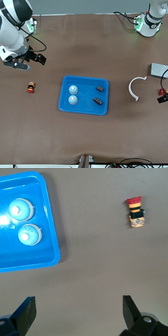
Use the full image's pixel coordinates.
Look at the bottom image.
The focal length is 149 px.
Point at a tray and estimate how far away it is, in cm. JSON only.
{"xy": [4, 257], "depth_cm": 47.4}
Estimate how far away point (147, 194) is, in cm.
40.0
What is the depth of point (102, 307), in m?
0.496
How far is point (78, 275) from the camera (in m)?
0.473
